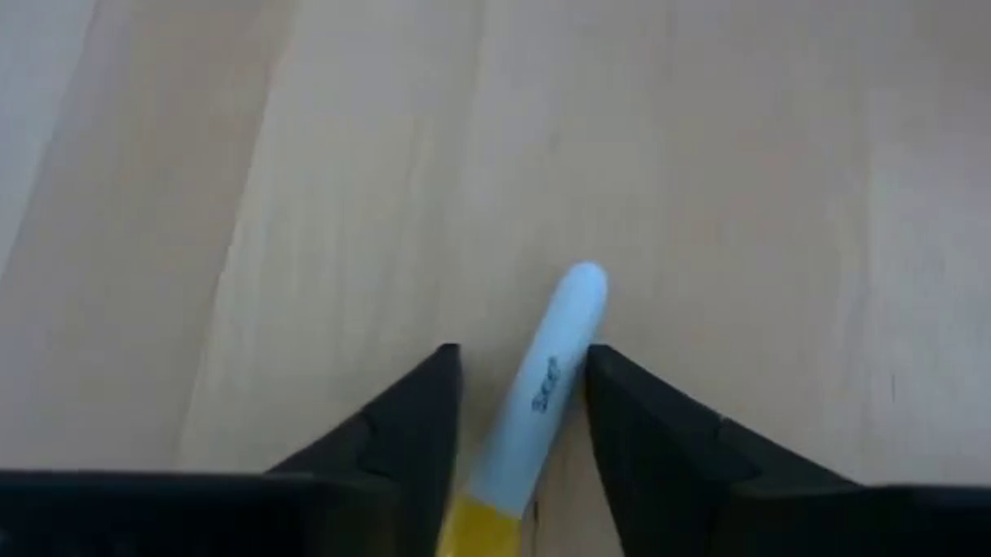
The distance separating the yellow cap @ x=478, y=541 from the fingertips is 3.4 centimeters.
